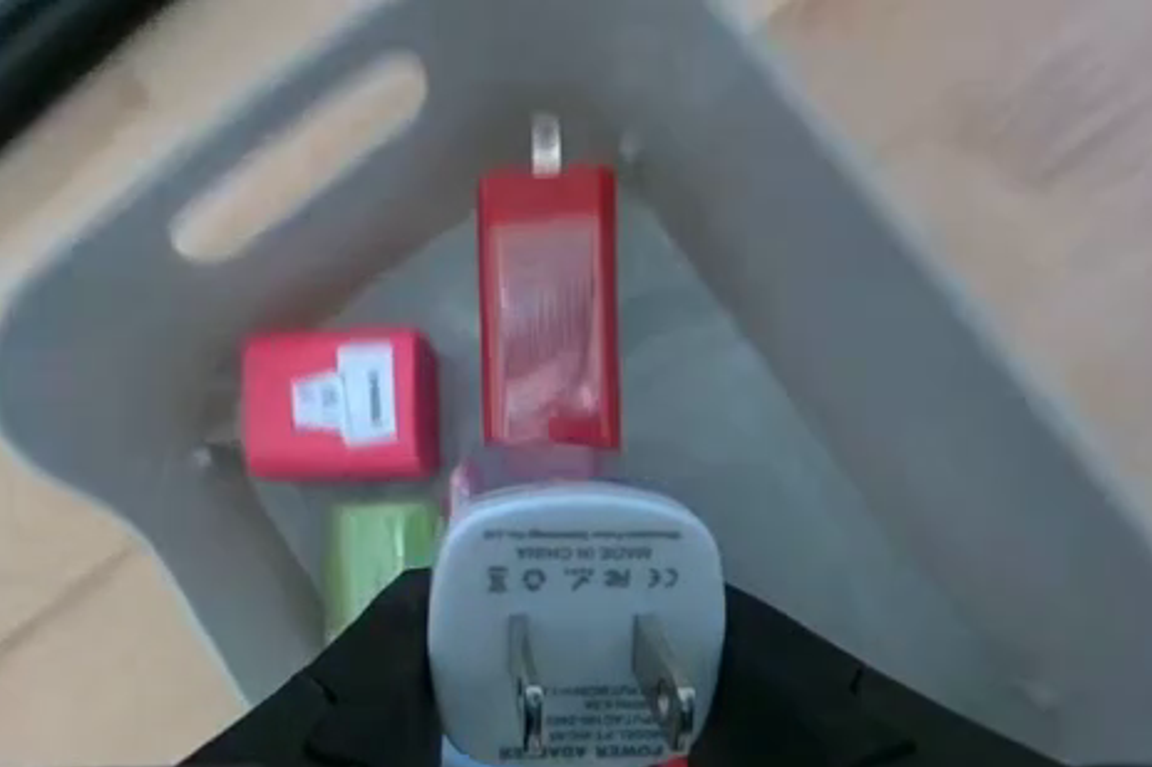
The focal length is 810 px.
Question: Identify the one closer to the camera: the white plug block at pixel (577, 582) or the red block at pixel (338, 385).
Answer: the white plug block

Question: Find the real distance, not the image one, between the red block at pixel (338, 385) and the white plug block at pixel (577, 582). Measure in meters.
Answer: roughly 0.100 meters

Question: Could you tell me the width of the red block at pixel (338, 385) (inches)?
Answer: roughly 1.6 inches

